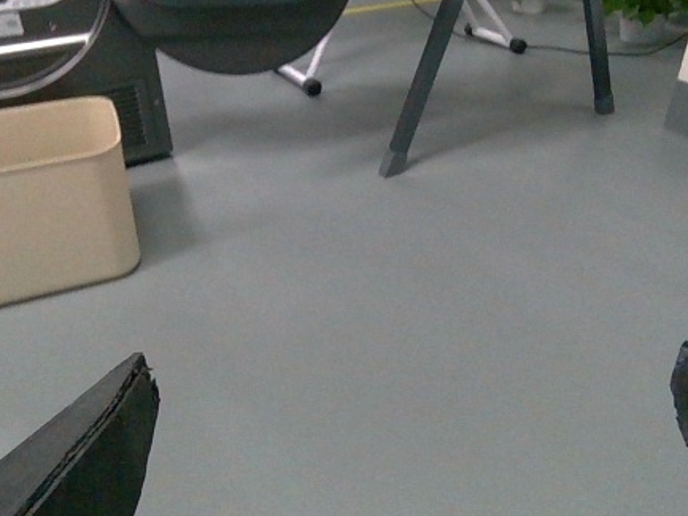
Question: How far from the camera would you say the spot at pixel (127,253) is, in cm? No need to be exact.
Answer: 106

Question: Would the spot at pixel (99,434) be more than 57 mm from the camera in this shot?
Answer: Yep.

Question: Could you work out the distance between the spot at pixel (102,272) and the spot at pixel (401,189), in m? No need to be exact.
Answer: 0.60

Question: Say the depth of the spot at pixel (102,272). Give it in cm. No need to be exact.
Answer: 104

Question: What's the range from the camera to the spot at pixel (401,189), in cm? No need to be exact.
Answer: 131

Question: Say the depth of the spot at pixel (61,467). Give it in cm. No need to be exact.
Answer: 8

